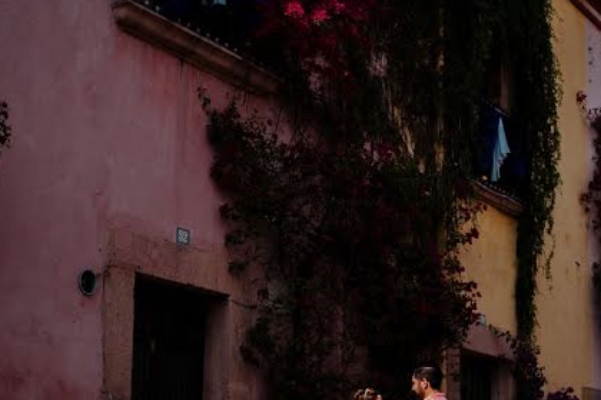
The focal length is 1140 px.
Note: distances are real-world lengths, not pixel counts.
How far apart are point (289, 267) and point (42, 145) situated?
2.66 metres

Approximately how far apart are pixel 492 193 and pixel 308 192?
4.00 metres

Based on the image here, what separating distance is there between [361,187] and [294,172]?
0.70m

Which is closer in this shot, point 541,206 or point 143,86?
point 143,86

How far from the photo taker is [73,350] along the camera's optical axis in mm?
8108

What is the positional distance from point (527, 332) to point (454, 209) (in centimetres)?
244

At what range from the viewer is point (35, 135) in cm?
813

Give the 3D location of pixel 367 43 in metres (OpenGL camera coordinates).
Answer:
(0.64, 1.48, -10.93)

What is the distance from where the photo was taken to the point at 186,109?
9.41 m

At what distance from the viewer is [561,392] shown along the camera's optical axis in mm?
13887

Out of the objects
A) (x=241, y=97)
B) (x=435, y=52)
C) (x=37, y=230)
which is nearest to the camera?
(x=37, y=230)

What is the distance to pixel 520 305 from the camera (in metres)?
13.8

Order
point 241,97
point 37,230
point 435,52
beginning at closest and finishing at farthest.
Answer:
point 37,230
point 241,97
point 435,52

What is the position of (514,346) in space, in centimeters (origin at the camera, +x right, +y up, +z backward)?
(256, -176, -1346)

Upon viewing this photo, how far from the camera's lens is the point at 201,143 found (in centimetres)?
951

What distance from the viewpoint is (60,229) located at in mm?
8170

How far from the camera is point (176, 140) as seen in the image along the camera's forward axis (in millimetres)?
9268

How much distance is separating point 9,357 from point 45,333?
33cm

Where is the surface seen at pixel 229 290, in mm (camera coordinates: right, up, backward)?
(-583, -752, -9488)

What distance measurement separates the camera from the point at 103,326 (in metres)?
8.32

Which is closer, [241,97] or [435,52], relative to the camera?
[241,97]

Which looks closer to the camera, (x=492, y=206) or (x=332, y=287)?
(x=332, y=287)

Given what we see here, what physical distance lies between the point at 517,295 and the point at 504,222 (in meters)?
0.92
